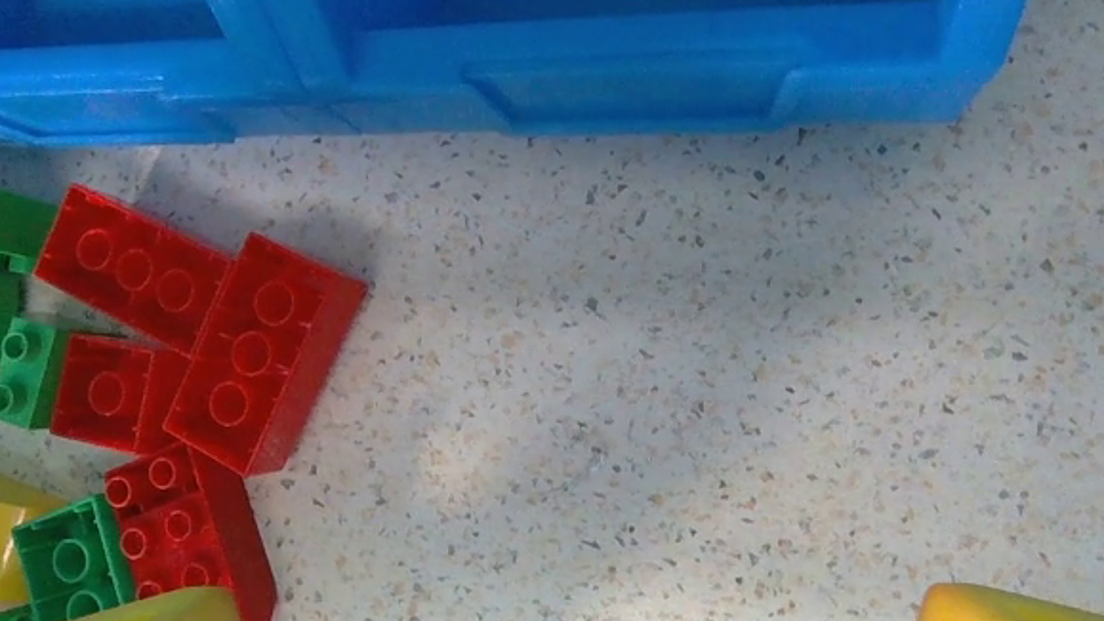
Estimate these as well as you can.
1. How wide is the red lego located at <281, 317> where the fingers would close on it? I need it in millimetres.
38 mm wide.
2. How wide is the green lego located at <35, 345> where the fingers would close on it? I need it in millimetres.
18 mm wide.
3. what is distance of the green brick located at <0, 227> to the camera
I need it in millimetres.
229 mm.
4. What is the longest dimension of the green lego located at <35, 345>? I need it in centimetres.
I'd put the green lego located at <35, 345> at 3.0 cm.
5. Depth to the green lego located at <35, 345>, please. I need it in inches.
Approximately 8.6 in.
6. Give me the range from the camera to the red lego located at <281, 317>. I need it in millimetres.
It's about 213 mm away.
